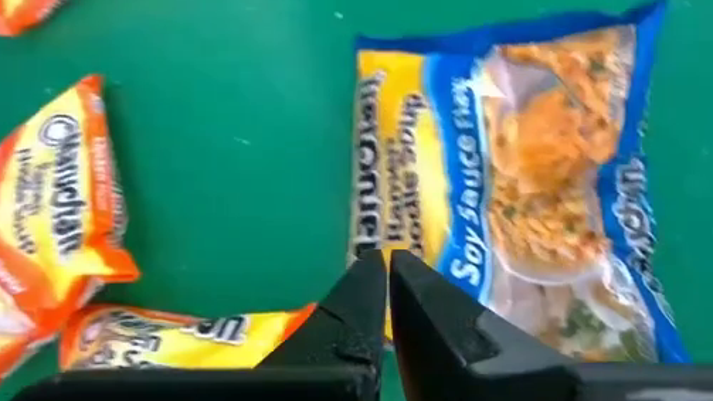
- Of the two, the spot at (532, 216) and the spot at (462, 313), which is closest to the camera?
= spot at (462, 313)
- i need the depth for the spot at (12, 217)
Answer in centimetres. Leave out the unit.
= 22.1
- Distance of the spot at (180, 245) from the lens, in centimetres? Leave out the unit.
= 23.4
